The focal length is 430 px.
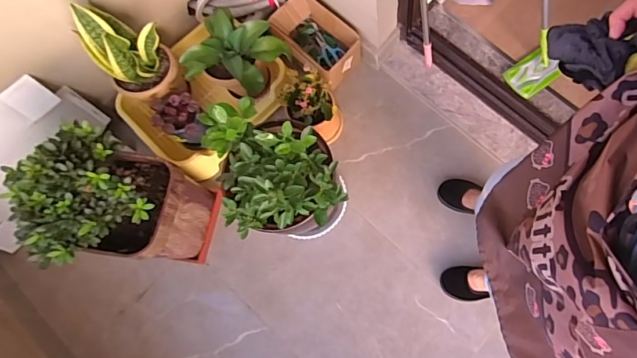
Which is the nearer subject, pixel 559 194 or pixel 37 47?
pixel 559 194

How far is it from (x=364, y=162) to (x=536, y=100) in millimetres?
529

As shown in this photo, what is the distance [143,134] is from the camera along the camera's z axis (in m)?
1.270

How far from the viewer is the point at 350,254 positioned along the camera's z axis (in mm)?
1206

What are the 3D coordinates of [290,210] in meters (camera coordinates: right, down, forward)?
(-0.048, 0.060, 0.868)

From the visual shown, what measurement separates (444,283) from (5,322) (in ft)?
3.520

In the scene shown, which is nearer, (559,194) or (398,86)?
(559,194)

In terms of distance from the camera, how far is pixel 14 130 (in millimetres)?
1131

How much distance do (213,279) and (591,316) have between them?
3.474ft

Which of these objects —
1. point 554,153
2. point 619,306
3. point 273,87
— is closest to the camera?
point 619,306

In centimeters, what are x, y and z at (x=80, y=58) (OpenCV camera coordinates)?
(-55.6, -29.3, 114.2)

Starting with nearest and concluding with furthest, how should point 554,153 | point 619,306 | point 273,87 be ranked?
point 619,306 → point 554,153 → point 273,87

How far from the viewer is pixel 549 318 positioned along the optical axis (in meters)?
0.460

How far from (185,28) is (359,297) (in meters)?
0.882

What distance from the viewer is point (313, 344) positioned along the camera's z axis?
1.179 m

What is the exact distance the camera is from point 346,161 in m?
1.243

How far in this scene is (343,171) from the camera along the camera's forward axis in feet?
4.079

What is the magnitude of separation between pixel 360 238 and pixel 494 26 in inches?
28.85

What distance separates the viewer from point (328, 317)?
46.73 inches

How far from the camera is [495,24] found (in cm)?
119.0

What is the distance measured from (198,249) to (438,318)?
0.657 m

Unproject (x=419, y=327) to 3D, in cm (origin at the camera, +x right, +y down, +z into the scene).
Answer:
(27.6, 39.6, 114.7)

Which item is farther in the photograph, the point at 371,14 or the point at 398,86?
the point at 398,86
